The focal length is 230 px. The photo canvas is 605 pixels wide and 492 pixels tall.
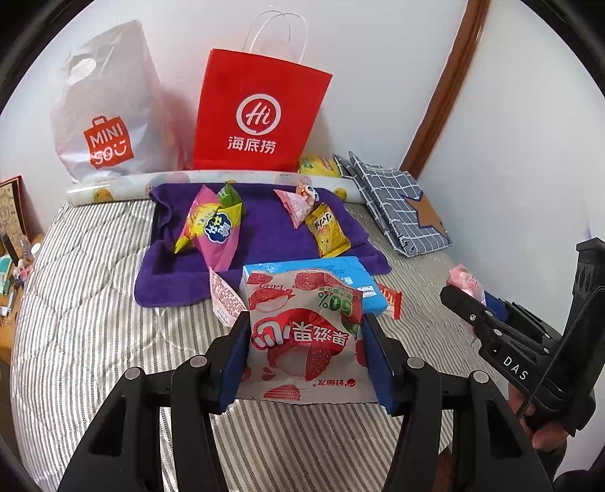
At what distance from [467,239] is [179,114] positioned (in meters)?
0.844

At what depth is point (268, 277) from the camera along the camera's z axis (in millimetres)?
117

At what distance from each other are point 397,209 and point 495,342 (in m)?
0.485

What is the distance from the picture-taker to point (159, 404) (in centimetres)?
5.8

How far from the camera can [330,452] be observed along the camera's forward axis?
0.555 feet

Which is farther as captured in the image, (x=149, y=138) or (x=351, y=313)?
(x=149, y=138)

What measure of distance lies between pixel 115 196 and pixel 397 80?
75.9cm

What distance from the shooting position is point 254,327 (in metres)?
0.095

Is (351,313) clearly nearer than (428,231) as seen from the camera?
Yes

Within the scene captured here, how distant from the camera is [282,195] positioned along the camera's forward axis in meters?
0.400

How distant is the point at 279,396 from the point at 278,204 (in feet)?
1.252

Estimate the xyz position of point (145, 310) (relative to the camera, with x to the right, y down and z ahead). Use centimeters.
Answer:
(-18.4, 6.0, 21.4)

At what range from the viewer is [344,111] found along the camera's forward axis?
54.1 centimetres

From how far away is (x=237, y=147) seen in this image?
15.88 inches

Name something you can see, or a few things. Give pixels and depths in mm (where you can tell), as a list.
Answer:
- pink-and-yellow packet (216, 227): 257 mm
- blue tissue pack (340, 274)
- rolled fruit-print sheet (114, 187): 281 mm
- red-checked packet (225, 297): 216 mm
- red-and-white strawberry snack packet (303, 333): 93 mm
- folded checked cloth (401, 204): 568 mm

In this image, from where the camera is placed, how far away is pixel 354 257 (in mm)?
306

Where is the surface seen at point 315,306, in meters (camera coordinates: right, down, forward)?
(0.004, 0.021, 0.101)

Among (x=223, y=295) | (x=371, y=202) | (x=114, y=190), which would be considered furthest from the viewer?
(x=371, y=202)
